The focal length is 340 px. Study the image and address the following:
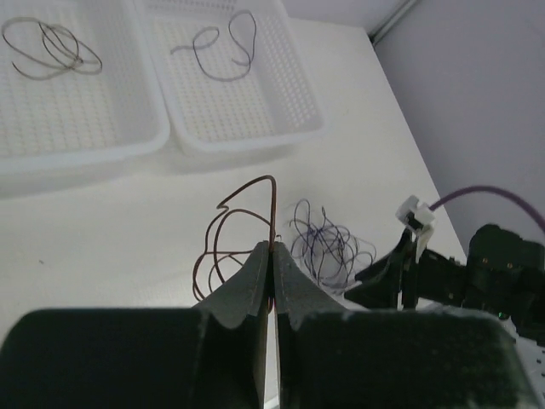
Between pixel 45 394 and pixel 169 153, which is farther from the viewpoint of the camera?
pixel 169 153

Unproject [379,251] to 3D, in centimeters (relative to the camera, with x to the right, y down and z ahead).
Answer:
(23.5, 7.4, 65.7)

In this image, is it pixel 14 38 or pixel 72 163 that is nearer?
pixel 72 163

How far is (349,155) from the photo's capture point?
0.711m

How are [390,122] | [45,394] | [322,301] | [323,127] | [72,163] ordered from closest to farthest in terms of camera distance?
1. [45,394]
2. [322,301]
3. [72,163]
4. [323,127]
5. [390,122]

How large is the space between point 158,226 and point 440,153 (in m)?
0.728

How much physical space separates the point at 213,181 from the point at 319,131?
0.639 ft

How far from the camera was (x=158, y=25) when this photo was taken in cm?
59.3

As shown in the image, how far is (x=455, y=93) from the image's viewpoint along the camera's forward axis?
0.782 metres

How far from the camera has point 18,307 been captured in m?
0.392

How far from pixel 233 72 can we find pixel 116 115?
0.245 metres

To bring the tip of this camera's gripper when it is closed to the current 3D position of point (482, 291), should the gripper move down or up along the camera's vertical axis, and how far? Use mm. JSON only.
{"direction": "down", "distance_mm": 70}

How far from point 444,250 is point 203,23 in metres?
0.706

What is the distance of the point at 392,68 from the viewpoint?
91.0 cm

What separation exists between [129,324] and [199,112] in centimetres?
58.4

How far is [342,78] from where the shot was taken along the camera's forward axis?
0.787m

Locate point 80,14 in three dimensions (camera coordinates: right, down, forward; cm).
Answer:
(-28.5, -31.9, 52.9)

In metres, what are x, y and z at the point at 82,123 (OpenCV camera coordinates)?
(-0.258, -0.131, 0.483)

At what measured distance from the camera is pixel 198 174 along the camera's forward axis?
1.783 ft

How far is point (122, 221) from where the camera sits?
470 millimetres

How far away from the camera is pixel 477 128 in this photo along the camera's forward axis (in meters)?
0.754

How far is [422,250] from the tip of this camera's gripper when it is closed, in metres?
0.344

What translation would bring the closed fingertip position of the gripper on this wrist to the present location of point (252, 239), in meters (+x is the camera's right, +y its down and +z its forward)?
(-0.014, 0.024, 0.398)

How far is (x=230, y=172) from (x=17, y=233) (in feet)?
1.001

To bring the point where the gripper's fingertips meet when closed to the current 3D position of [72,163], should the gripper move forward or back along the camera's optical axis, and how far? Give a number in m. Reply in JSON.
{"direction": "forward", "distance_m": 0.230}

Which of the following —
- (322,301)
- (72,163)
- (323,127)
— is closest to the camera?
(322,301)

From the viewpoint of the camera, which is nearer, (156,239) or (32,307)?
(32,307)
